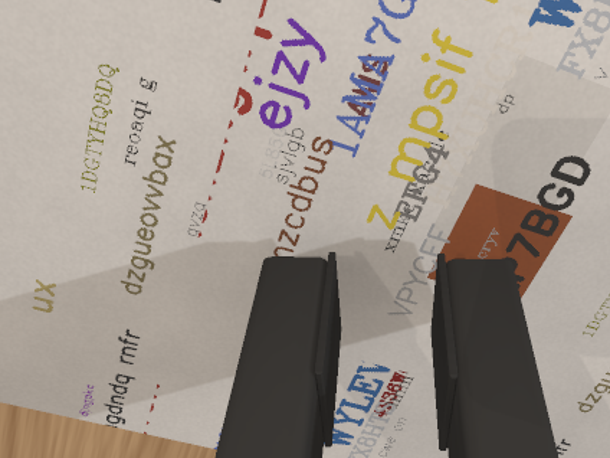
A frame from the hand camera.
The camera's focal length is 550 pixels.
Prompt: depth of the book seen at (379, 128)
Response: I'd say 0.089 meters.

Prompt: Could you estimate how far the spot at (443, 54) is from the camera?
Response: It's 0.082 meters away.

Prompt: Depth to the spot at (229, 61), please.
Response: 0.085 meters.

Prompt: So how far away from us is the spot at (235, 42) in this picture?
Response: Approximately 0.084 meters.

Prompt: Checking: how far is the spot at (364, 94) from my camera right now?
Response: That's 0.086 meters.

Prompt: Please report the distance between the lens and the spot at (261, 42).
Response: 0.083 meters from the camera.

